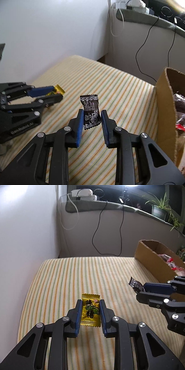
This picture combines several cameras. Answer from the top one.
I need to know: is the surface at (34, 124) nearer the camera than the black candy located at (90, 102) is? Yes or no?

yes

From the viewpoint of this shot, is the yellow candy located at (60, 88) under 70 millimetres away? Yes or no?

no

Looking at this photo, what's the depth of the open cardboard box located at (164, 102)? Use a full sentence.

In this image, the depth of the open cardboard box located at (164, 102) is roughly 121 millimetres.

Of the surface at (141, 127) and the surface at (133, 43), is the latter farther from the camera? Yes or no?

yes

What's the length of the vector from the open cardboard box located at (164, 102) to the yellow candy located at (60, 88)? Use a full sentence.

A string stretched from the open cardboard box located at (164, 102) to the yellow candy located at (60, 88) would measure 203 millimetres.

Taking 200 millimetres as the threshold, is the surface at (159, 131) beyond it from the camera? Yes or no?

no

